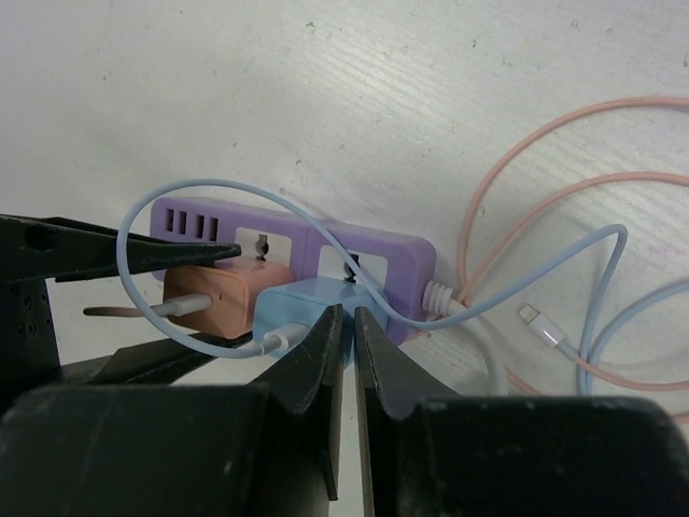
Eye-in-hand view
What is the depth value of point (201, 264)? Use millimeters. Approximately 176 mm.
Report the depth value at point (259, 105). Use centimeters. Approximately 23.6 cm.
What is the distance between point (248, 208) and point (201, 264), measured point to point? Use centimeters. Approximately 6.1 cm.
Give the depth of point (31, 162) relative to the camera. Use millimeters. Approximately 325 mm.
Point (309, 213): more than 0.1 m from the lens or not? Yes.
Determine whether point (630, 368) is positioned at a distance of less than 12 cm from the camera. No.
